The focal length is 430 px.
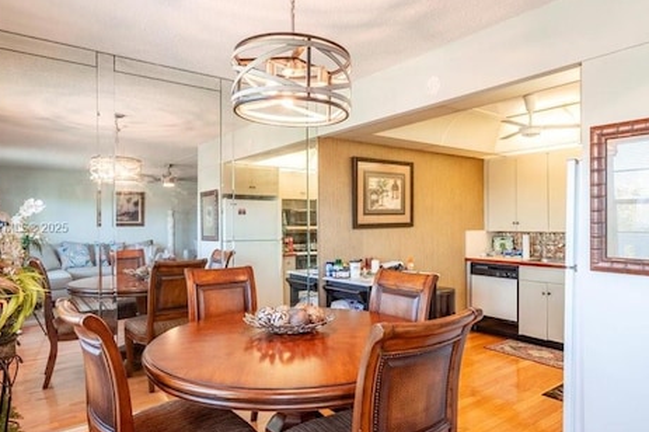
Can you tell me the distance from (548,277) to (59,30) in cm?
464

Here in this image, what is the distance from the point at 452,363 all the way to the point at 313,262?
2.81 metres

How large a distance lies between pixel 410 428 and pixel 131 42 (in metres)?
2.80

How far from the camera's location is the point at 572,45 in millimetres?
2187

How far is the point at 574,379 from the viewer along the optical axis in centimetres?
223

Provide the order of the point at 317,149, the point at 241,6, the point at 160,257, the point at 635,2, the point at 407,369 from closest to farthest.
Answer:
the point at 407,369 < the point at 635,2 < the point at 241,6 < the point at 160,257 < the point at 317,149

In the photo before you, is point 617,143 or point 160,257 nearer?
point 617,143

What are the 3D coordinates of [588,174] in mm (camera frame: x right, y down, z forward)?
(1316, -204, 2103)

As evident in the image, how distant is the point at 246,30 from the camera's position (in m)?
2.66

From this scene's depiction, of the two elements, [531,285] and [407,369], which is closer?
[407,369]

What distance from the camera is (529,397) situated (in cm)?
312

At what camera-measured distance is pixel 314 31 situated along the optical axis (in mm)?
2664

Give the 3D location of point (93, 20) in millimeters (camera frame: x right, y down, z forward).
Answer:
(-1329, -1123, 2551)

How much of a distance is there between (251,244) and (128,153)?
1364 mm

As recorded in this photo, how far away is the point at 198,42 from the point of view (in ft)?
9.36

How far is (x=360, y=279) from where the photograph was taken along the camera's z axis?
3.87m

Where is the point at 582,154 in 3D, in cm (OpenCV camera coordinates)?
(131, -31, 215)

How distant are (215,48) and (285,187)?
1.61 metres

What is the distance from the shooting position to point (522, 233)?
5355 mm

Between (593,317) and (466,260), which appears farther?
(466,260)

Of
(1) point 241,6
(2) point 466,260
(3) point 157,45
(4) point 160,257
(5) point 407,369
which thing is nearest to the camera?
(5) point 407,369

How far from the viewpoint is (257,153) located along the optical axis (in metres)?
4.16

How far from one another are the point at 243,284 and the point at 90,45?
1870mm
